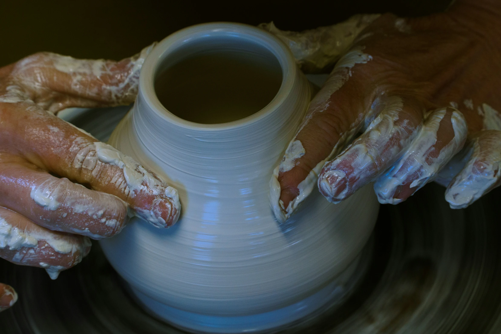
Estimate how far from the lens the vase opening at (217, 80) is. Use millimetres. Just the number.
417

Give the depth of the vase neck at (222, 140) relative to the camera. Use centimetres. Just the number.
33.8

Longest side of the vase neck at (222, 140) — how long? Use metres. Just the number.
0.075

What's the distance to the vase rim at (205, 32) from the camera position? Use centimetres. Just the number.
37.6

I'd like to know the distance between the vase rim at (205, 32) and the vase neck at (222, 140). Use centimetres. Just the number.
7.0

